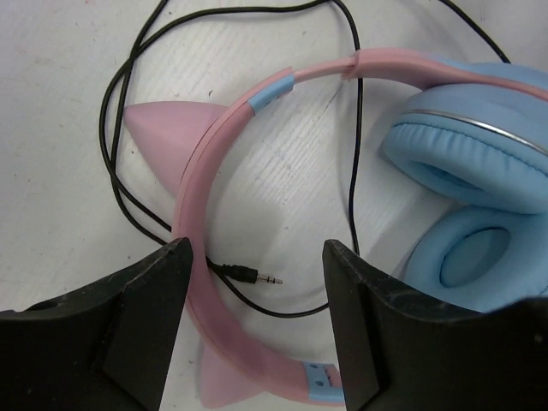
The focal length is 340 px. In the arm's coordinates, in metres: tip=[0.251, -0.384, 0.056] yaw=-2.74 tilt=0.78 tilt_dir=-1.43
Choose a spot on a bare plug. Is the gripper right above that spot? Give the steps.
Bare plug: at (257, 276)
Spot straight below the gripper: (242, 230)
Error right in the image ≈ 0.009 m
Error up in the image ≈ -0.027 m
Image right, in the arm's axes = (cos(yaw), sin(yaw)) = (cos(-2.74), sin(-2.74)) = (-0.920, -0.391)
Image up, in the arm's axes = (-sin(yaw), cos(yaw)) = (0.391, -0.920)
Move = error right × image right + error up × image up = 0.009 × (-0.920, -0.391) + (-0.027) × (0.391, -0.920) = (-0.019, 0.021) m
Goal = tip + move = (0.251, -0.384) + (-0.019, 0.021) = (0.232, -0.363) m
Distance to move = √((-0.019)² + 0.021²) = 0.028 m
Lined up (within 0.02 m)? 0.028 ≥ 0.02, so no
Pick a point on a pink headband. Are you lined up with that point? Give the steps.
Pink headband: at (205, 163)
Spot straight below the gripper: (242, 230)
Error right in the image ≈ -0.019 m
Error up in the image ≈ 0.036 m
Image right, in the arm's axes = (cos(yaw), sin(yaw)) = (cos(-2.74), sin(-2.74)) = (-0.920, -0.391)
Image up, in the arm's axes = (-sin(yaw), cos(yaw)) = (0.391, -0.920)
Move = error right × image right + error up × image up = -0.019 × (-0.920, -0.391) + 0.036 × (0.391, -0.920) = (0.032, -0.026) m
Goal = tip + move = (0.251, -0.384) + (0.032, -0.026) = (0.283, -0.410) m
Distance to move = √(0.032² + (-0.026)²) = 0.041 m
Lined up (within 0.02 m)? 0.041 ≥ 0.02, so no
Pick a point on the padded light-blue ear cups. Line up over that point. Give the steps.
Padded light-blue ear cups: at (479, 163)
Spot straight below the gripper: (242, 230)
Error right in the image ≈ 0.090 m
Error up in the image ≈ 0.037 m
Image right, in the arm's axes = (cos(yaw), sin(yaw)) = (cos(-2.74), sin(-2.74)) = (-0.920, -0.391)
Image up, in the arm's axes = (-sin(yaw), cos(yaw)) = (0.391, -0.920)
Move = error right × image right + error up × image up = 0.090 × (-0.920, -0.391) + 0.037 × (0.391, -0.920) = (-0.068, -0.069) m
Goal = tip + move = (0.251, -0.384) + (-0.068, -0.069) = (0.183, -0.453) m
Distance to move = √((-0.068)² + (-0.069)²) = 0.097 m
Already lined up (within 0.02 m)? 0.097 ≥ 0.02, so no
